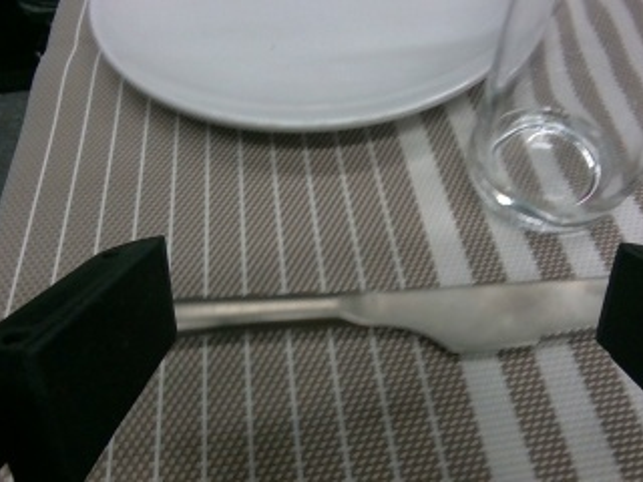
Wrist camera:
The estimated depth of the knife located at 443,312 from the camera is 13.2cm.
The segment joining the spot at pixel 555,370 and the knife located at 443,312 has a length of 3.7cm.
Between the spot at pixel 398,109 and the spot at pixel 455,334, the one that comes first in depth is the spot at pixel 455,334.
Measured from the camera, the spot at pixel 601,384 is 12.2cm away.
How much farther the spot at pixel 205,27 is than the spot at pixel 437,380 from the camera: 7.6cm.
Measured point to point, the spot at pixel 300,135 and the spot at pixel 205,27 are 7.6cm apart.
Between the spot at pixel 555,370 and the spot at pixel 300,135, the one that lies farther from the camera is the spot at pixel 300,135.
